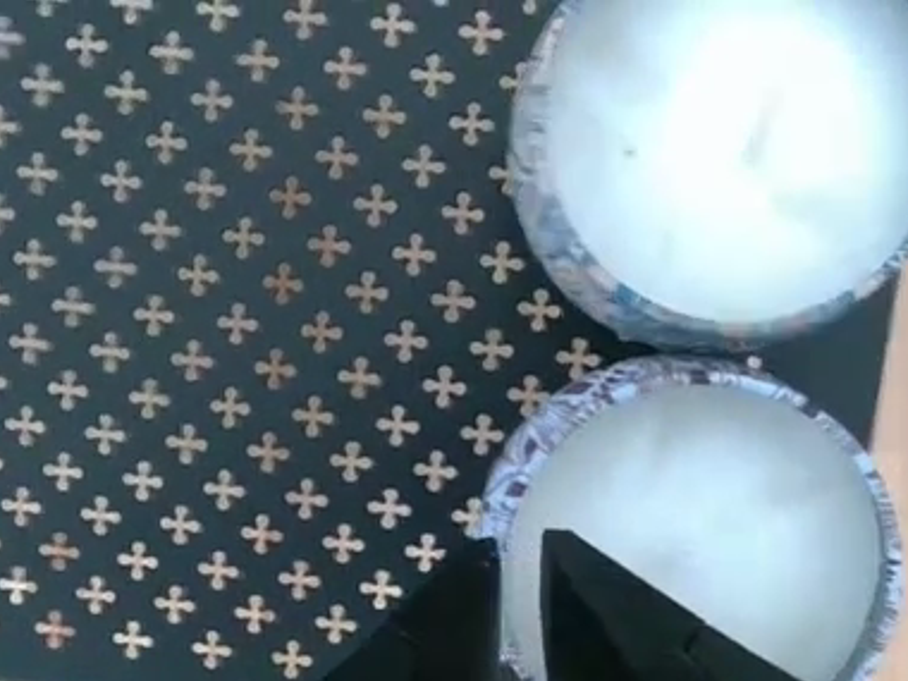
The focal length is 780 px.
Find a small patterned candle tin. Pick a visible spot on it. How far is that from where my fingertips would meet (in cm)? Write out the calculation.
Where the fingertips would meet: at (524, 570), depth: about 11.0 cm
Small patterned candle tin: at (677, 459), depth: about 10.8 cm
Forward = object depth - fingertip depth = 10.8 - 11.0 = -0.2 cm
Right of the fingertips: about 2.1 cm
Down from the fingertips: about -1.5 cm
Distance = sqrt(forward^2 + right^2 + down^2) = sqrt((-0.2)^2 + 2.1^2 + (-1.5)^2) = 2.6 cm
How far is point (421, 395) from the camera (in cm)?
14.2
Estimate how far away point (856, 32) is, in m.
0.103
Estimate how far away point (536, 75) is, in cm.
10.5
